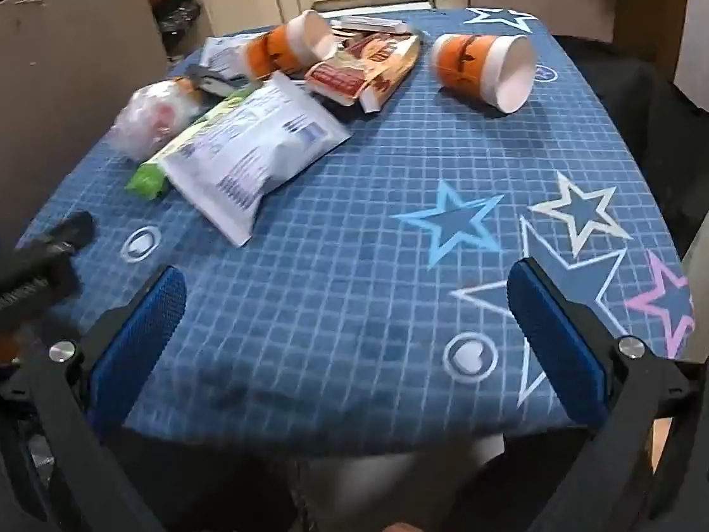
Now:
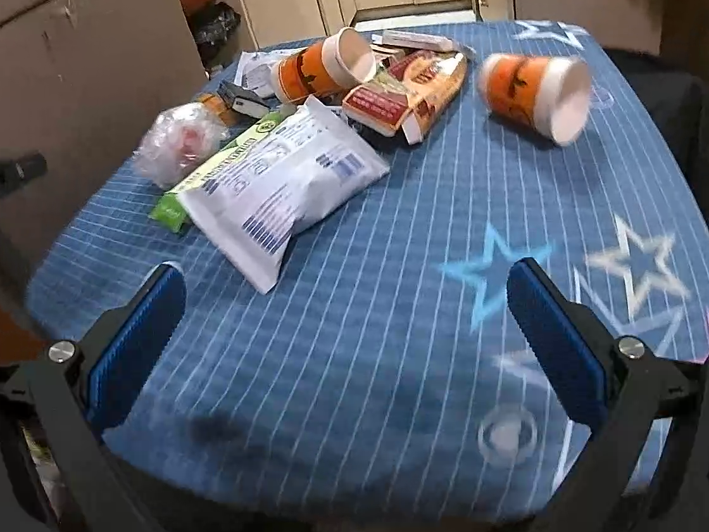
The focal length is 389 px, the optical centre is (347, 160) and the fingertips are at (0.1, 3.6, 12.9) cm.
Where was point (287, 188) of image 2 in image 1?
[257, 151]
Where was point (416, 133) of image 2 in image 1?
[373, 103]
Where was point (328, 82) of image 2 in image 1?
[292, 59]
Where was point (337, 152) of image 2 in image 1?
[302, 120]
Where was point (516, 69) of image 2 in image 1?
[464, 46]
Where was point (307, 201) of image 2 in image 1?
[276, 162]
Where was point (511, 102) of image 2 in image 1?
[459, 75]
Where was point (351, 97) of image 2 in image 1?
[313, 72]
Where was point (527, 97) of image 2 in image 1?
[474, 70]
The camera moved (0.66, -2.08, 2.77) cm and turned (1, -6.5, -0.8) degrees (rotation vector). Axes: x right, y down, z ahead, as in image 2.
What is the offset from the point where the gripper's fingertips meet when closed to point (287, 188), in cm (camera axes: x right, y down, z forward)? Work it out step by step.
In image 1: (257, 151)
Lens distortion: small
Corrected for the turn = (257, 151) rotated by (-1, 6.5, 0.8) degrees = (303, 157)
Shift in y = 157 - 188 = -31 px
Pixels from centre = 157 - 160 = -3 px
Depth = (focal length * move down - pixels from centre * move ahead) / shift = (389 * (-2.08) - (-3) * 2.77) / (-31) = (-809.12 - (-8.31)) / (-31) = -800.81 / (-31) = 25.8 cm
Right of the camera = (x - centre x) * depth / focal length = (287 - 347) * 25.8 / 389 = -4.0 cm
Down from the camera = (y - centre y) * depth / focal length = (188 - 160) * 25.8 / 389 = 1.9 cm
Offset = (right, down, depth) - fingertips = (-4.0, 1.9, 25.8) - (0.1, 3.6, 12.9) = (-4.1, -1.7, 12.9) cm
If I closed now, would that point be between the fingertips? no
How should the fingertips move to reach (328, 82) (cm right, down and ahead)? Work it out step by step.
In image 1: (292, 59)
Lens distortion: too large to triangulate
Depth: about 32.9 cm
Right of the camera = (x - centre x) * depth / focal length = (328 - 347) * 32.9 / 389 = -1.6 cm
Down from the camera = (y - centre y) * depth / focal length = (82 - 160) * 32.9 / 389 = -6.6 cm
Offset = (right, down, depth) - fingertips = (-1.6, -6.6, 32.9) - (0.1, 3.6, 12.9) = (-1.7, -10.2, 20.0) cm
If I closed now, would that point be between the fingertips? no
